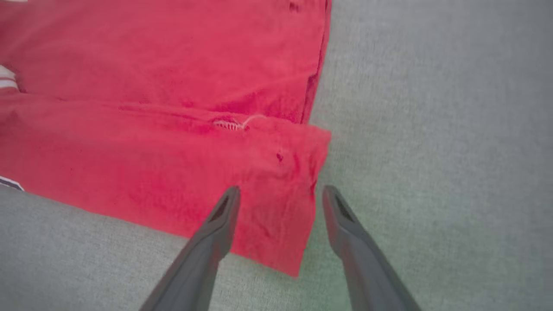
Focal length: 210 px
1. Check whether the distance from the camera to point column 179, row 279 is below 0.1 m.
yes
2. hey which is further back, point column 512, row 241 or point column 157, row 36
Point column 157, row 36 is more distant.
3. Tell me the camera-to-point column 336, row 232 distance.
0.084 m.
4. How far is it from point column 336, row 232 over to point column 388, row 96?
Estimated: 0.123 m.
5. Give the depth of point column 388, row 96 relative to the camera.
The camera is 0.160 m from point column 388, row 96.
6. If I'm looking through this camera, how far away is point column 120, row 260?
Looks like 0.152 m.
